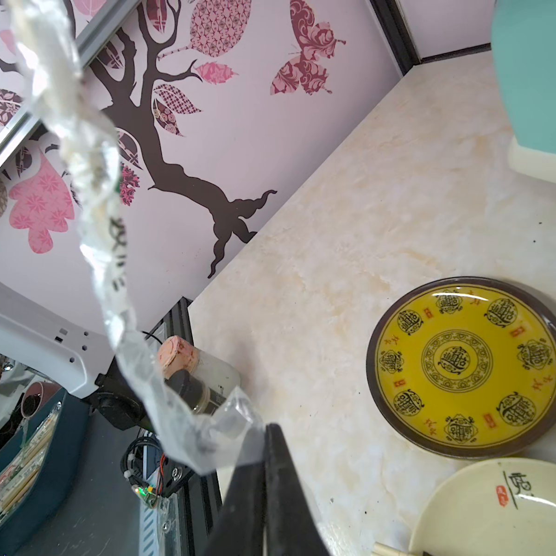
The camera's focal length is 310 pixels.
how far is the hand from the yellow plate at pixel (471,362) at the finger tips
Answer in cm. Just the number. 24.3
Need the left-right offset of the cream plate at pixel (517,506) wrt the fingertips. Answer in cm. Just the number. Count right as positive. +15.9
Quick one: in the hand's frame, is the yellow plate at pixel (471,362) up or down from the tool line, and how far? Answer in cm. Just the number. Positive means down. +9.6
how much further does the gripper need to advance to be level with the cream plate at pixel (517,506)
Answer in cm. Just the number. 5.2
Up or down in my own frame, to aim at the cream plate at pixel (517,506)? down
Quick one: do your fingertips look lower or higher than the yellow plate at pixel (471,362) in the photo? lower
